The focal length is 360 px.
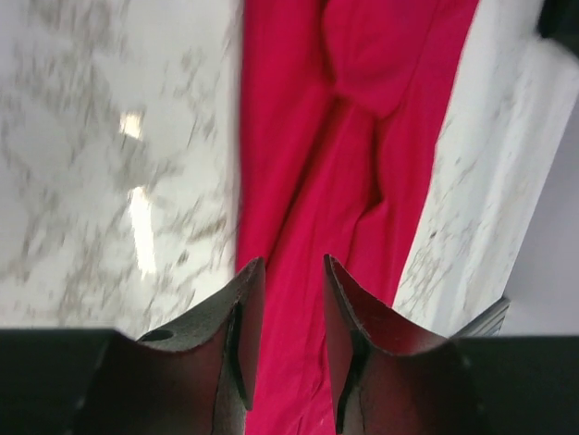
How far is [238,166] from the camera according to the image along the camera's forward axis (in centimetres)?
20.8

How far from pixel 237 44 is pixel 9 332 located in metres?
0.177

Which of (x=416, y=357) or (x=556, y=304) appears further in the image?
(x=556, y=304)

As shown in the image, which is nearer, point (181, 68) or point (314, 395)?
point (181, 68)

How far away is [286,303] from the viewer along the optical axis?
271mm

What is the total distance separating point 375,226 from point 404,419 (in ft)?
0.856

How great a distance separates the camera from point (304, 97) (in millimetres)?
212

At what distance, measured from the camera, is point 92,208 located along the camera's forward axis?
167mm

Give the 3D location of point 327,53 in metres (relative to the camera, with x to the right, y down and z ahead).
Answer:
(0.022, -0.093, 0.205)

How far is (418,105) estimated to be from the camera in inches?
10.97

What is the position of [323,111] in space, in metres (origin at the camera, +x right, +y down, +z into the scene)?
(0.021, -0.066, 0.224)

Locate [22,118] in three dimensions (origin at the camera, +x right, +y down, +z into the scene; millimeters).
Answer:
(-102, -38, 139)

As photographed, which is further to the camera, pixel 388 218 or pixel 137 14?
pixel 388 218

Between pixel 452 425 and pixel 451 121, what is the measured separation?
0.353 meters

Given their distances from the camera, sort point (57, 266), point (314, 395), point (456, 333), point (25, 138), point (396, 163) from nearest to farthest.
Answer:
point (25, 138)
point (57, 266)
point (396, 163)
point (314, 395)
point (456, 333)

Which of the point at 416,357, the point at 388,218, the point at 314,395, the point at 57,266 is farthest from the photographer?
the point at 314,395

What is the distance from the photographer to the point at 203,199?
20.2 cm

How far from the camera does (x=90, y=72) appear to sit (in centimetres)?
14.7

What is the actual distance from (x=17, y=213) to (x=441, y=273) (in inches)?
17.44

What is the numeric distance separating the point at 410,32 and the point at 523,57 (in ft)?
0.780

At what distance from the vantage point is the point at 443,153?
0.352 metres

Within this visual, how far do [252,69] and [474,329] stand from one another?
0.668 metres

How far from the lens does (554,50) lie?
0.434 m
